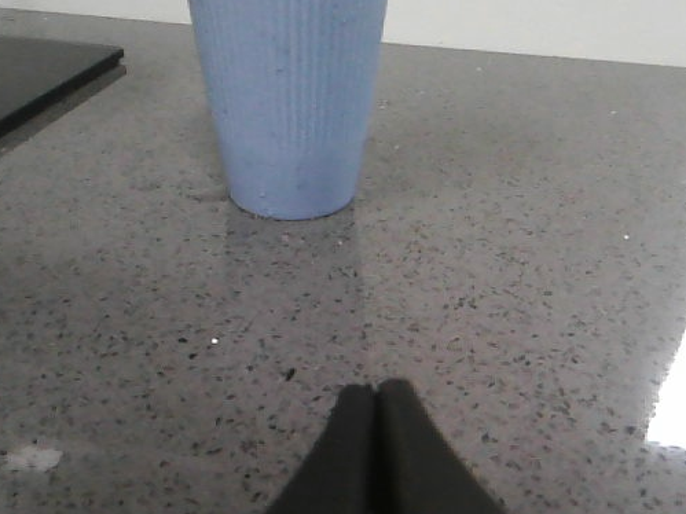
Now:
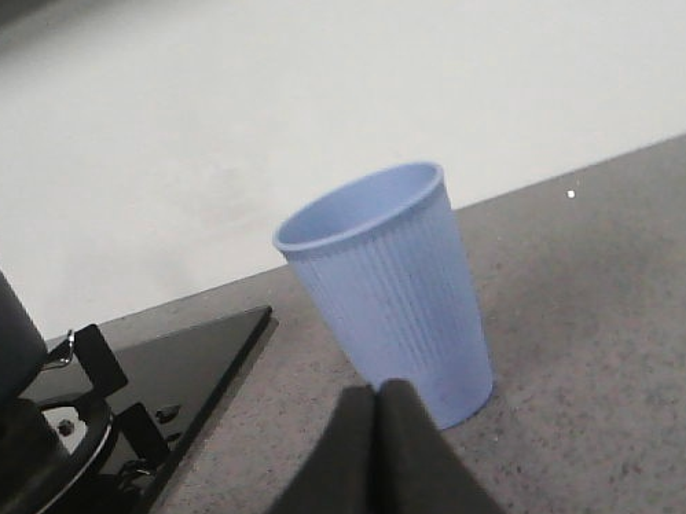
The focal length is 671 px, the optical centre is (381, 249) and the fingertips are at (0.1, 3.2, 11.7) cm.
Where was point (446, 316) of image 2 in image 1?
[339, 98]
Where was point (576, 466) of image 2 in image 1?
[414, 287]
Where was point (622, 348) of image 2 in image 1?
[488, 207]
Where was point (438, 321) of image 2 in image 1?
[329, 99]
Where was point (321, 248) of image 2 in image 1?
out of view
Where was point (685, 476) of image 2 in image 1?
[516, 322]
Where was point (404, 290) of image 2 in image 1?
[309, 46]
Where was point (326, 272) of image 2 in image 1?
out of view
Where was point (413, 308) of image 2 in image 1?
[309, 71]
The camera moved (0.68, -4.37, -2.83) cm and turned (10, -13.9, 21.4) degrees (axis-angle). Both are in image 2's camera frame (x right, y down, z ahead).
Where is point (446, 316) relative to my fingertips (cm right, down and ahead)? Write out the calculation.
In image 1: (339, 98)
Lens distortion: small
Corrected for the turn = (339, 98) rotated by (-10, 13.9, -21.4) degrees = (469, 210)
Disparity in y = 210 − 316 = -106 px
Pixels from centre = 210 − 249 = -39 px
Depth = (focal length × move down − pixels from centre × move ahead) / disparity = (671 × (-4.37) − (-39) × (-2.83)) / (-106) = (-2932.27 − 110.37) / (-106) = -3042.64 / (-106) = 28.7 cm
Right of the camera = (x − centre x) × depth / focal length = (446 − 381) × 28.7 / 671 = 2.8 cm
Down from the camera = (y − centre y) × depth / focal length = (316 − 249) × 28.7 / 671 = 2.9 cm
From the fingertips = (right, down, depth) − fingertips = (2.8, 2.9, 28.7) − (0.1, 3.2, 11.7) = (2.7, -0.3, 17.0) cm
Between the fingers? no
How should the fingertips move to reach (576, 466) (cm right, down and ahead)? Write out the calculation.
In image 1: (414, 287)
Lens distortion: small
Corrected for the turn = (414, 287) rotated by (-10, 13.9, -21.4) degrees = (617, 362)
Disparity in y = 362 − 466 = -104 px
Pixels from centre = 362 − 249 = 113 px
Depth = (focal length × move down − pixels from centre × move ahead) / disparity = (671 × (-4.37) − 113 × (-2.83)) / (-104) = (-2932.27 − (-319.79)) / (-104) = -2612.48 / (-104) = 25.1 cm
Right of the camera = (x − centre x) × depth / focal length = (576 − 381) × 25.1 / 671 = 7.3 cm
Down from the camera = (y − centre y) × depth / focal length = (466 − 249) × 25.1 / 671 = 8.1 cm
From the fingertips = (right, down, depth) − fingertips = (7.3, 8.1, 25.1) − (0.1, 3.2, 11.7) = (7.2, 4.9, 13.4) cm
Between the fingers? no
